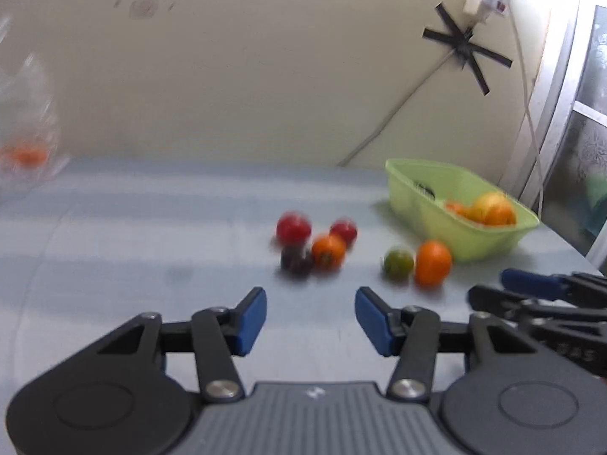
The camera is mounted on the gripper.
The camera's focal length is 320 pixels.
Find the true width of the green tomato. [centimeters] The span of the green tomato from edge to edge is 2.7 centimeters.
Along the viewing direction, how far away is the red fruit at column 294, row 229? [centimeters] The red fruit at column 294, row 229 sits 26.3 centimeters from the camera.
